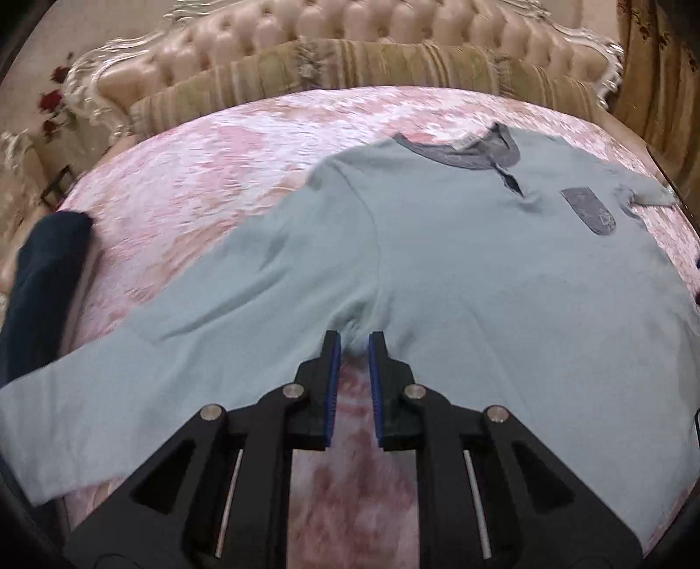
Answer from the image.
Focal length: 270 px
Work out which of the spot at 413,440 and the spot at 403,331 is closer to the camera. Return JSON.
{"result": "spot at 413,440"}
what depth is the spot at 458,323 at
Measure in inches. Return JSON.
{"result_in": 5.5}
What's the length of the vector from the spot at 169,251 to the spot at 259,205? Measure in inches. Return JSON.
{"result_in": 3.4}
Between the spot at 458,323 and the spot at 403,331, what's the distance? Measure in inches. Return JSON.
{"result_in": 1.3}
What distance separates the spot at 147,197 from the camera? Measure in inches. Return JSON.
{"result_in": 9.2}
what is distance of the spot at 169,251 to the camera
Measure in inches. Return JSON.
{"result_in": 7.3}
Depth estimate for the spot at 259,205, please. Measure in inches. Return JSON.
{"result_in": 8.2}
Calculate the distance from the spot at 337,275 to the spot at 147,197. Measure in inches. Return JSON.
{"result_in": 10.1}
